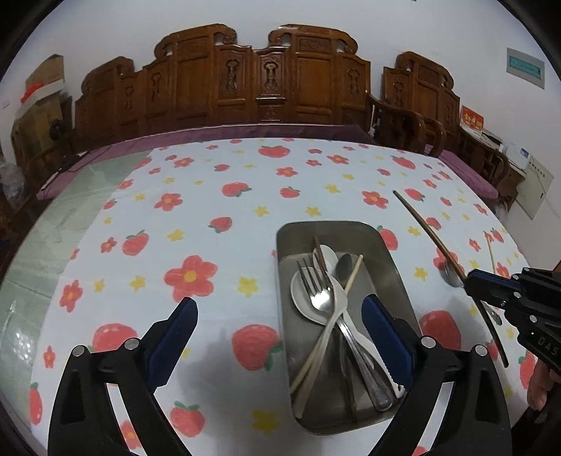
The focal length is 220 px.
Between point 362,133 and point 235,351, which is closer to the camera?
point 235,351

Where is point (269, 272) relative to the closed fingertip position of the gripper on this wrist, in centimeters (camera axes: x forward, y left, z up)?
(12.8, 1.3, -0.6)

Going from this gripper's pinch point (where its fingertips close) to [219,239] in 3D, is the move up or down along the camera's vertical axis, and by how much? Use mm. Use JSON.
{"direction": "up", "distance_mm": 34}

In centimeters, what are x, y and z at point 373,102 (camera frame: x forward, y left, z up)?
(93.8, -51.9, 75.4)

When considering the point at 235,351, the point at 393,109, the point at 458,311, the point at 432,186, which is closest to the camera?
the point at 235,351

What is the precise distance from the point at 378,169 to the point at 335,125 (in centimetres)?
80.8

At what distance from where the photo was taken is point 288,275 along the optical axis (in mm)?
249

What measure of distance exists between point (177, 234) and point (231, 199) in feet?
0.37

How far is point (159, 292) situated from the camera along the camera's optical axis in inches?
8.95

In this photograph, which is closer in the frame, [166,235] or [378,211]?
[166,235]

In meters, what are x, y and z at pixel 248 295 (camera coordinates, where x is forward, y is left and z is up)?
(0.233, 0.036, -0.064)

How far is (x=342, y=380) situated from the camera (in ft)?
0.54

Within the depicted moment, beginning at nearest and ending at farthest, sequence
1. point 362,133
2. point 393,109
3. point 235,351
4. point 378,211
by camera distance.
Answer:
point 235,351
point 378,211
point 393,109
point 362,133

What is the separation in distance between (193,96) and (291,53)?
24.25 inches

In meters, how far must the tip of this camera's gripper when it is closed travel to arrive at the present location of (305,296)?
0.08

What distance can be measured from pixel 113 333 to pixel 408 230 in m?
0.46

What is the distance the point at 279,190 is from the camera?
1.261 ft

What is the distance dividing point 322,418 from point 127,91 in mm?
1692

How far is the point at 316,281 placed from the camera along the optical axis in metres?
0.21

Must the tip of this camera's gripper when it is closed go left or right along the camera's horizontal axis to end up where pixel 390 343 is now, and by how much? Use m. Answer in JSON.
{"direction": "right", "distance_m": 0.048}

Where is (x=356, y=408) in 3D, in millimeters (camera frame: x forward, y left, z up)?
(145, -71, -157)

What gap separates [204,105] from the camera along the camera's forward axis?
3.343ft

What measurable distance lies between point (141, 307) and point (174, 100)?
1.28 m

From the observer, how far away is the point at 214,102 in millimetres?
1016

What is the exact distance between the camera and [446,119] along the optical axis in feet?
3.38

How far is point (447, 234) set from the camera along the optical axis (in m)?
0.32

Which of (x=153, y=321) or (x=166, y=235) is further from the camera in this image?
(x=166, y=235)
